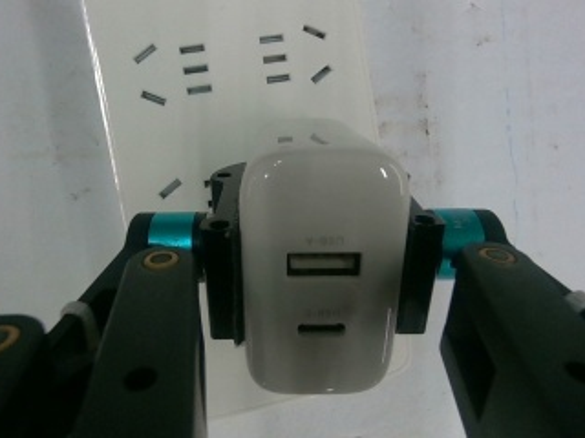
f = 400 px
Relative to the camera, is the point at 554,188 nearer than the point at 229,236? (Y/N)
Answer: N
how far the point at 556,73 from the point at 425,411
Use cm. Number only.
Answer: 15.9
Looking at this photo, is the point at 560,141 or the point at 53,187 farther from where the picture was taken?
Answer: point at 560,141
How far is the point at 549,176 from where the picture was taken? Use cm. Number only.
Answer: 18.0
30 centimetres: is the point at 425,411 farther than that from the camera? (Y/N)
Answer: N
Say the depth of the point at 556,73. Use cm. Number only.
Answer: 17.9
